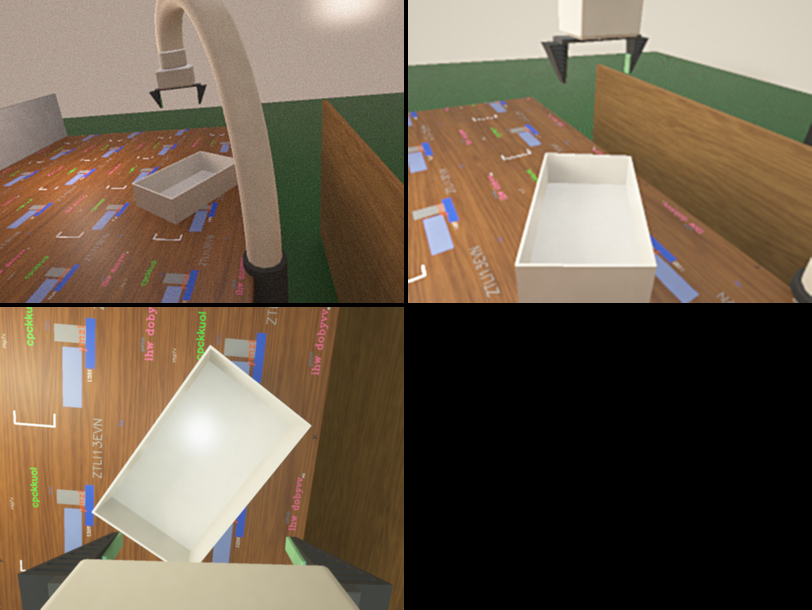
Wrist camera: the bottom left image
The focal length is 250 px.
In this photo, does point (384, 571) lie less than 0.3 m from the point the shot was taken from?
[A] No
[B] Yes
[A]
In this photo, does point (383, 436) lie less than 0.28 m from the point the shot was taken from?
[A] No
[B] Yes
[A]
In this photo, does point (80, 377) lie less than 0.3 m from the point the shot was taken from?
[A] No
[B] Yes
[A]
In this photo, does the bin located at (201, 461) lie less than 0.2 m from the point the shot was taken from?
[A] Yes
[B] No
[B]
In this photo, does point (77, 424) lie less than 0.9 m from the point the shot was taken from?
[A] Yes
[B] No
[A]
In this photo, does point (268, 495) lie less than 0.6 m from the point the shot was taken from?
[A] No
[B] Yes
[B]
